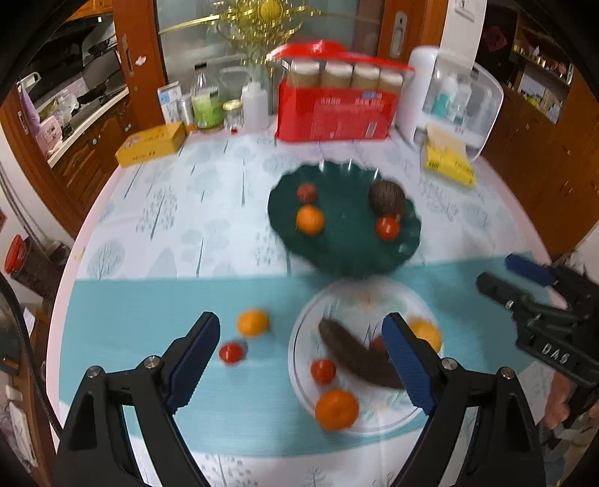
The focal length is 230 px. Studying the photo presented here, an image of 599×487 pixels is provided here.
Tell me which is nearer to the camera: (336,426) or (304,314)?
(336,426)

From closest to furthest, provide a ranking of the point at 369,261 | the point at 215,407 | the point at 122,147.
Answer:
the point at 215,407 → the point at 369,261 → the point at 122,147

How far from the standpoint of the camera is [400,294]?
292 millimetres

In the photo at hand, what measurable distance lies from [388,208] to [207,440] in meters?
0.40

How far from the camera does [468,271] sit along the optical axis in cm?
31.5

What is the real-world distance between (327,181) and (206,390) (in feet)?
1.22

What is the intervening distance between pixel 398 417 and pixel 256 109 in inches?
25.09

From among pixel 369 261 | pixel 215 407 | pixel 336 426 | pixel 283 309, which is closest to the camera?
pixel 336 426

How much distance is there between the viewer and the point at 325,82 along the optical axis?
35.6 centimetres

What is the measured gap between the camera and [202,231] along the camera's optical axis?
0.34 metres

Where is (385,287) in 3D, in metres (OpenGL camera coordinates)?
(0.119, -0.046, -0.297)

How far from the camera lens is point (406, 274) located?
30.9cm

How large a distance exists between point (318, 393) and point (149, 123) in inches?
31.73

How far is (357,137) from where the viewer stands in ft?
1.60

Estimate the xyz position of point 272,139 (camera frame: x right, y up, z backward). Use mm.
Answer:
(-61, 269, -492)

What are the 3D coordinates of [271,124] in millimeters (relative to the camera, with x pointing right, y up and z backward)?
(-69, 340, -537)

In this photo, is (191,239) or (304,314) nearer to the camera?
(304,314)

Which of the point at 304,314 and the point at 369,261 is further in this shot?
the point at 369,261

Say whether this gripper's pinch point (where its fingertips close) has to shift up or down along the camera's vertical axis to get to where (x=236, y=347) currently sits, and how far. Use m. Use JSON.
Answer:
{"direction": "down", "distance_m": 0.067}

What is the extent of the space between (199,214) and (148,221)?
0.341ft

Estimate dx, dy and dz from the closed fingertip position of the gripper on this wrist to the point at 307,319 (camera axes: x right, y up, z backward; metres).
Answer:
(0.011, -0.045, -0.141)

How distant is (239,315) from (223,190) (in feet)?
0.76

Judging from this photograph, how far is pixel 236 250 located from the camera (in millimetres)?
321

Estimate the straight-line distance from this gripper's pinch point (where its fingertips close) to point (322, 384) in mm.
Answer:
139

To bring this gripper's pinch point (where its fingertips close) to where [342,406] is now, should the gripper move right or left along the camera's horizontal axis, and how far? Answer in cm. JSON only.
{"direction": "right", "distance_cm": 4.3}

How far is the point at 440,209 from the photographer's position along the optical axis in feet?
1.27

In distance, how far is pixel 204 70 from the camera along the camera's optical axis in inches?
14.95
